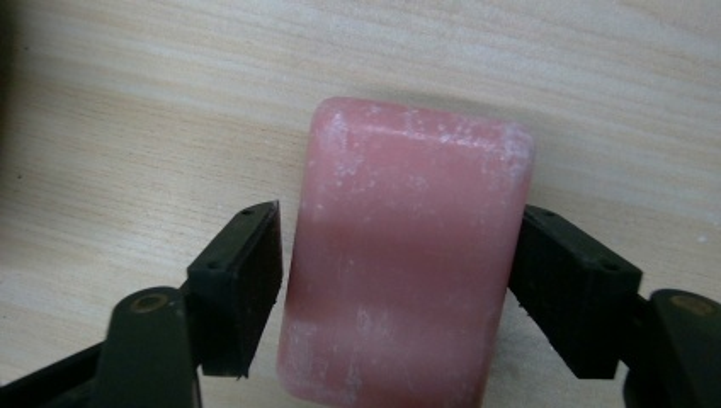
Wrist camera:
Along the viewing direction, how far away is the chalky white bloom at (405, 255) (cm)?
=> 7.6
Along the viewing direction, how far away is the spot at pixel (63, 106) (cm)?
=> 12.2
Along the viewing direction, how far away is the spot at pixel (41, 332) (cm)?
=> 13.1
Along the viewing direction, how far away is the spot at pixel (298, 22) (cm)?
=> 11.1
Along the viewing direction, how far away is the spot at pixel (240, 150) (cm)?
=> 11.6
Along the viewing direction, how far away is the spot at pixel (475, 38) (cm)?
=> 10.5
